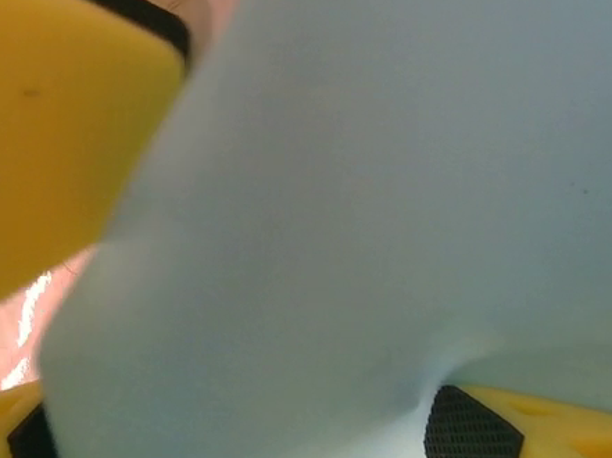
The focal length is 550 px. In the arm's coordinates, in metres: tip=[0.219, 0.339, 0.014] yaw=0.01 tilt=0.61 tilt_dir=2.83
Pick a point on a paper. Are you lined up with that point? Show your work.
Paper: pixel (443, 143)
Spot straight below the gripper: (288, 382)
Gap right in the picture ~ 0.024 m
Gap up in the picture ~ 0.047 m
Picture right, in the arm's axes = (cos(yaw), sin(yaw)) = (cos(0.01), sin(0.01)) = (1.000, 0.010)
Picture up, in the arm's axes = (-sin(yaw), cos(yaw)) = (-0.010, 1.000)
Move = gap right * picture right + gap up * picture up = 0.024 * (1.000, 0.010) + 0.047 * (-0.010, 1.000) = (0.024, 0.047) m
Target = tip + move = (0.219, 0.339) + (0.024, 0.047) = (0.243, 0.386) m
Length of the move = sqrt(0.024**2 + 0.047**2) = 0.053 m
Lined up (within 0.02 m)? 0.053 >= 0.02, so no
